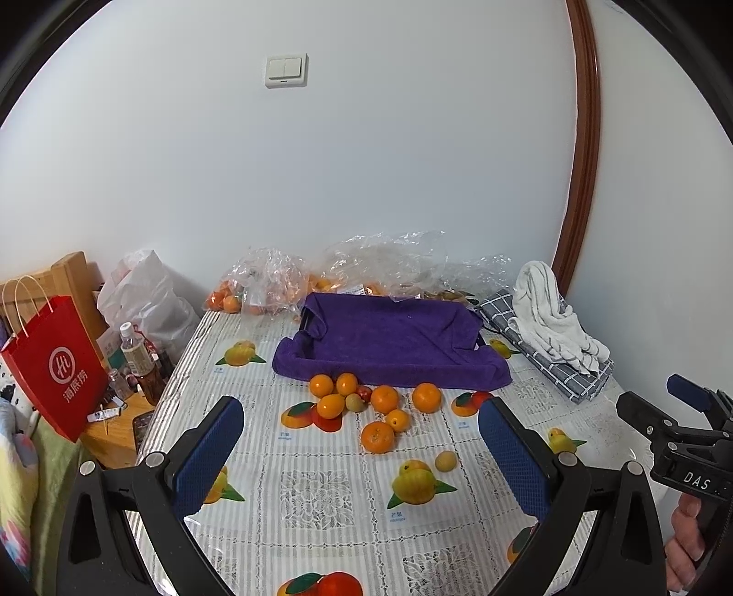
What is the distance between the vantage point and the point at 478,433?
35.1 centimetres

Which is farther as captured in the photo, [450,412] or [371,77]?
[371,77]

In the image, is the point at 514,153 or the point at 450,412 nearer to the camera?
the point at 450,412

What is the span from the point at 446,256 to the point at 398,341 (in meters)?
0.226

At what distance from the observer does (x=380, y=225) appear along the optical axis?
0.623 m

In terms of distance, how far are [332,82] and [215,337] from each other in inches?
22.53

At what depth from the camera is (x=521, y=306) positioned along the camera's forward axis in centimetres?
57.0

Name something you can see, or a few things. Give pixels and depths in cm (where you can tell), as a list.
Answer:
- double light switch (285, 71)
- table (330, 495): 26.7 cm
- plain white wall (367, 174): 55.8 cm

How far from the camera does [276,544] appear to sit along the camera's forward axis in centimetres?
21.0

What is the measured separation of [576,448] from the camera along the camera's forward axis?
308 mm

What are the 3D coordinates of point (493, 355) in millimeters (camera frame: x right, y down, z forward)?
(223, 62, 441)

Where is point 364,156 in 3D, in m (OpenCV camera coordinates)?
(0.006, -0.349, 0.534)

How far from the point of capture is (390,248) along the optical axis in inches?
23.99

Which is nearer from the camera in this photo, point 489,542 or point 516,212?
point 489,542

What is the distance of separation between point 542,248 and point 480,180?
299mm

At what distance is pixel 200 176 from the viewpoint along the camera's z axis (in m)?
0.505

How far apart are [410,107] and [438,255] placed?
34.2 cm

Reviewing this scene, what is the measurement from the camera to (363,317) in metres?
0.569
